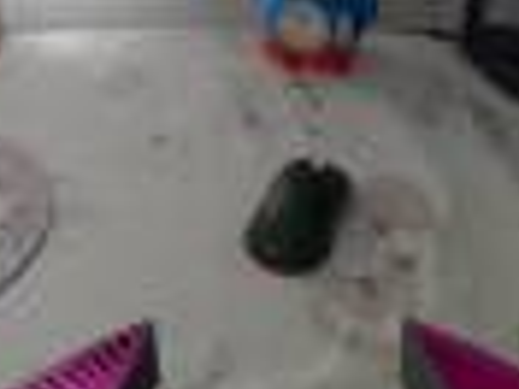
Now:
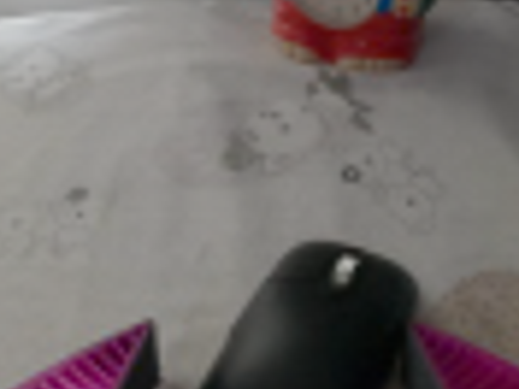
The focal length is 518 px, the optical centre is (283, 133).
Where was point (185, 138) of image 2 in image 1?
[218, 111]
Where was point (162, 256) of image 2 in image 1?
[218, 167]
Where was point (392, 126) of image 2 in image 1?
[334, 107]
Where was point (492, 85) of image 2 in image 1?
[394, 87]
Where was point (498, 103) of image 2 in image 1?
[396, 97]
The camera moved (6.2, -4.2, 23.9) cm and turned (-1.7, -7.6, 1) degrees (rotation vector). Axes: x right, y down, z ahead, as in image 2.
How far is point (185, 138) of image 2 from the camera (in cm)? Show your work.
Same point in image 1: (218, 111)
Lens distortion: small
Corrected for the turn = (218, 111) rotated by (1.7, 7.6, -1) degrees = (286, 96)
Parallax in x = 286 - 185 = 101 px
Pixels from centre = 286 - 283 = 3 px
Depth = (focal length · move right - pixels from centre · move ahead) / parallax = (518 · 6.2 - 3 · 23.9) / 101 = (3211.6 - 71.7) / 101 = 3139.9 / 101 = 31.1 cm
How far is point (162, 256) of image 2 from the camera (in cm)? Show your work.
Same point in image 1: (218, 167)
Lens distortion: too large to triangulate
Depth ≈ 24.0 cm
